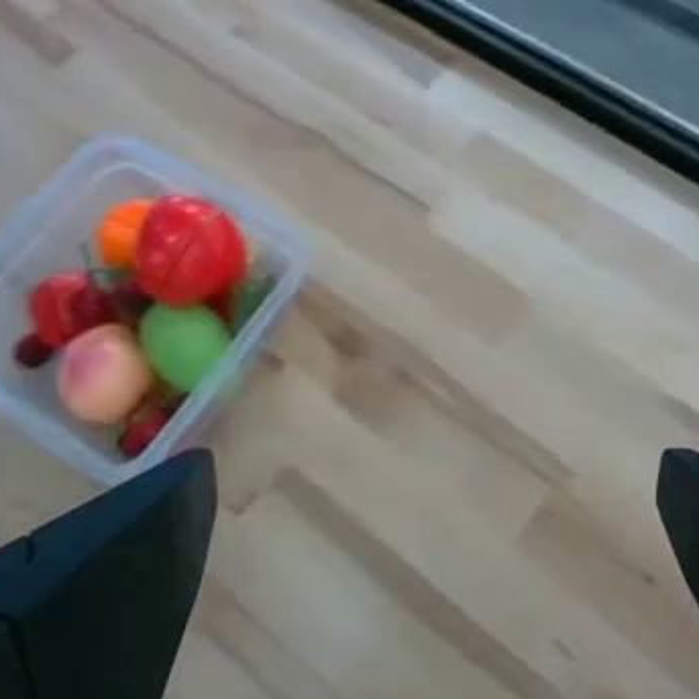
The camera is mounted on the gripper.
For the quickest grab of the red fruit at (190,253), should the gripper parked at the right or left edge of the picture be used?

left

Suppose another picture is butted against this photo's right edge. Is the red fruit at (190,253) nearer that shared border than the opposite edge?

no

